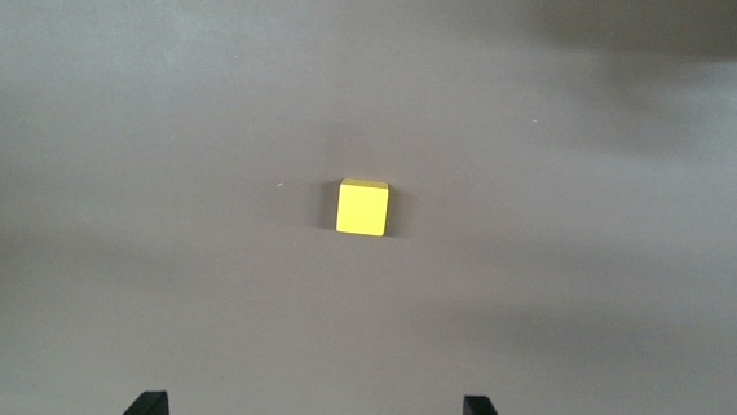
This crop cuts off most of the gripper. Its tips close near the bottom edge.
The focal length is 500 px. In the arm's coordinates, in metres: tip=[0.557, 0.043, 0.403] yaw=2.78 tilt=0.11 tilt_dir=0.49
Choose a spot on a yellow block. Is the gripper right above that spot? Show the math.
Yellow block: at (363, 198)
Where the gripper would land: (363, 215)
Error right in the image ≈ 0.001 m
Error up in the image ≈ 0.018 m
Image right, in the arm's axes = (cos(yaw), sin(yaw)) = (cos(2.78), sin(2.78)) = (-0.935, 0.354)
Image up, in the arm's axes = (-sin(yaw), cos(yaw)) = (-0.354, -0.935)
Move = error right × image right + error up × image up = 0.001 × (-0.935, 0.354) + 0.018 × (-0.354, -0.935) = (-0.007, -0.016) m
Target = tip + move = (0.557, 0.043) + (-0.007, -0.016) = (0.550, 0.027) m
Length of the move = √((-0.007)² + (-0.016)²) = 0.017 m
Lined up (within 0.02 m)? 0.017 < 0.02, so yes
